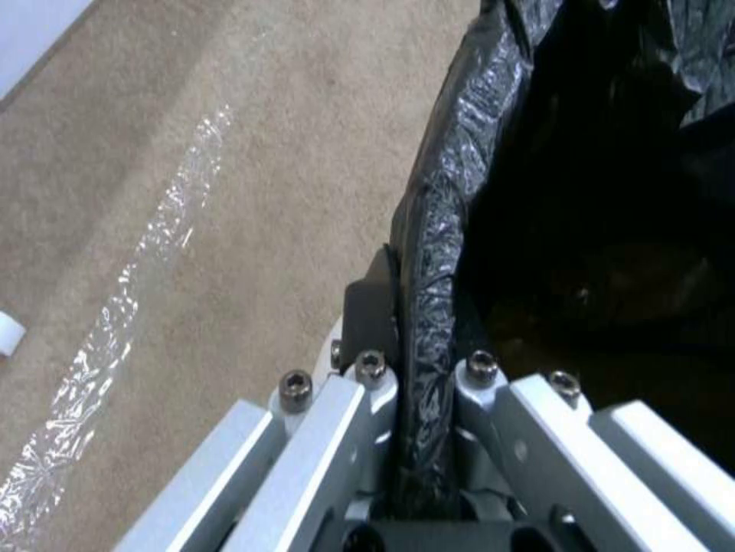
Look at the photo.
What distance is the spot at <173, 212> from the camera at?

50.2 centimetres

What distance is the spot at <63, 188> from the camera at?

45.4 centimetres

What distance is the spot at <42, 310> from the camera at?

40.8 centimetres

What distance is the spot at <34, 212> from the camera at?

43.4 centimetres

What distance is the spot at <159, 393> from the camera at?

43.0 centimetres

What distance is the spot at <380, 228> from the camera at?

63.9 centimetres

